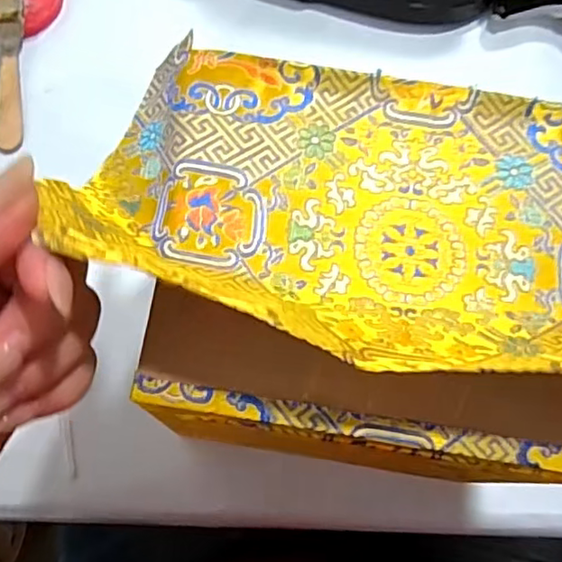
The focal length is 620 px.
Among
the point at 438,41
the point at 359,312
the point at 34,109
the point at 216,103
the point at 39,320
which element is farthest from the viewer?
the point at 438,41

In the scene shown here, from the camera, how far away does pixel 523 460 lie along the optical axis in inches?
8.41

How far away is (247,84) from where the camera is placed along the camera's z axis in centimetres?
25.1

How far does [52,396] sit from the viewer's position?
199 millimetres

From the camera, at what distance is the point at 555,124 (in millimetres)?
255

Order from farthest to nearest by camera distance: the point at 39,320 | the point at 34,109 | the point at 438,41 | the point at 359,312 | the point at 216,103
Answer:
the point at 438,41, the point at 34,109, the point at 216,103, the point at 359,312, the point at 39,320

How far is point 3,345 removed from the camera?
172 mm

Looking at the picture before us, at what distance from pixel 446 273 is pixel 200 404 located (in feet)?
0.336

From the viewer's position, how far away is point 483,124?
0.254 meters

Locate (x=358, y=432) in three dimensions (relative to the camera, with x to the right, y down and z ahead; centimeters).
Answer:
(2.7, 5.3, 21.2)

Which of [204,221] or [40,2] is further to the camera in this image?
[40,2]

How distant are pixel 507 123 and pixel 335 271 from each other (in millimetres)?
94

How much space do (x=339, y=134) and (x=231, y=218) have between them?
0.181ft

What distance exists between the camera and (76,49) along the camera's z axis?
46.0cm

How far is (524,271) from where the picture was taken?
9.27 inches

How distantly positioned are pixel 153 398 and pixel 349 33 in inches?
14.38

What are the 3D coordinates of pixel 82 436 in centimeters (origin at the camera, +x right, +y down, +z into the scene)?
(-12.4, 9.7, 37.4)

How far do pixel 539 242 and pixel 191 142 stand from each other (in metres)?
0.138

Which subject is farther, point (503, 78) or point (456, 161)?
point (503, 78)

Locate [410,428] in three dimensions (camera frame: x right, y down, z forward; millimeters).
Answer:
(45, 51, 214)

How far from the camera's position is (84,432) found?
37.5cm

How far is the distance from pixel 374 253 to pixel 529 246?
0.059 metres

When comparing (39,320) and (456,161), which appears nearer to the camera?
(39,320)
